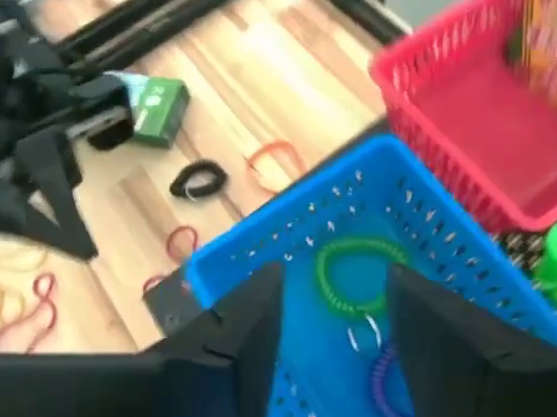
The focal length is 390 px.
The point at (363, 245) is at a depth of 8.2in.
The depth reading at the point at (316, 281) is 8.3in.
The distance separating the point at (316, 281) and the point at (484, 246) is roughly 3.5in.
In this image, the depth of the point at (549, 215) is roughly 6.0in.
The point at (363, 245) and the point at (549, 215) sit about 3.5in from each other.
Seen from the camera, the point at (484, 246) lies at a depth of 6.0in.
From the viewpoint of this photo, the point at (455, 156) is 6.7in away.
